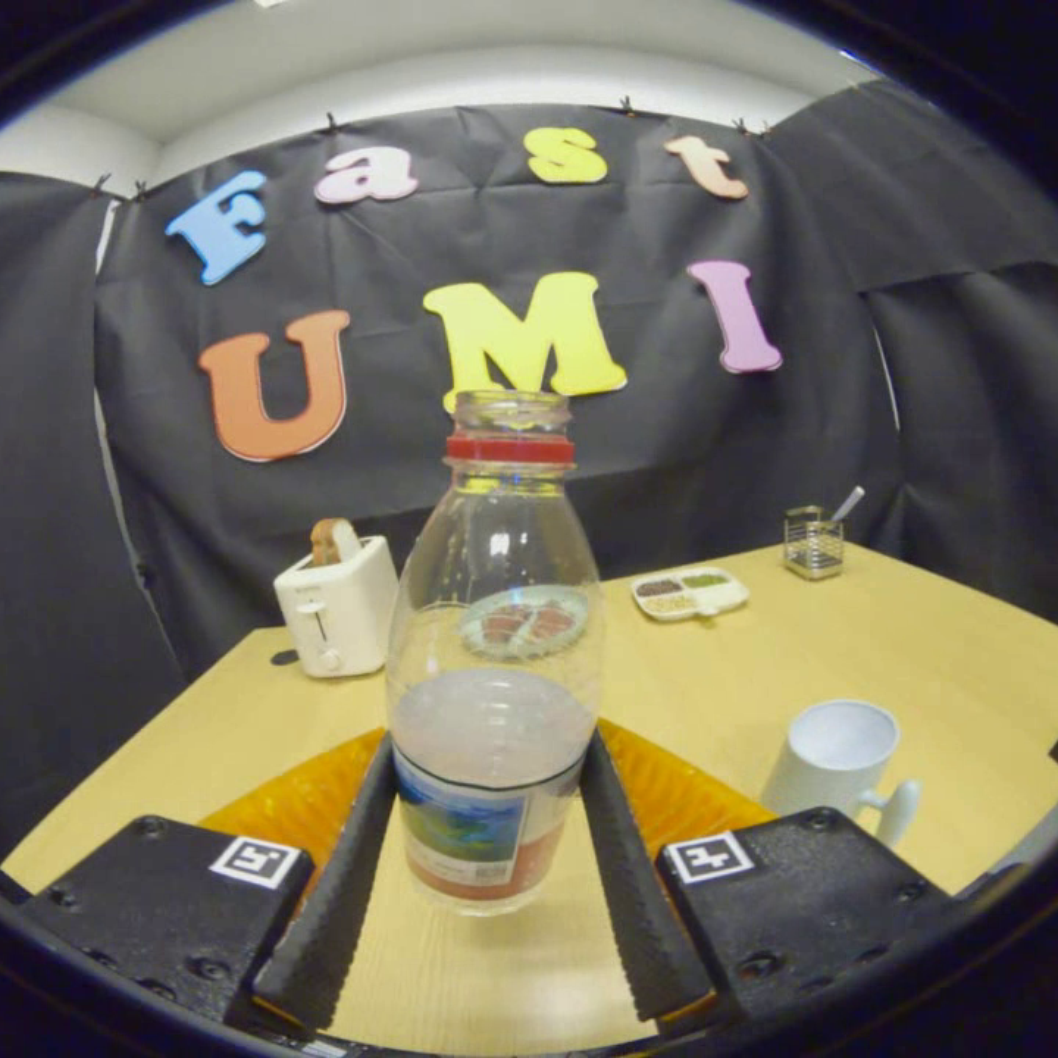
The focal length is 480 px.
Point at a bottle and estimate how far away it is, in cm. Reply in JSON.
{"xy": [492, 659], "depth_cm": 10.3}
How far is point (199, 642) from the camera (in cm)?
94.3
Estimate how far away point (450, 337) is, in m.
0.836
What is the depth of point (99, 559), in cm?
76.1
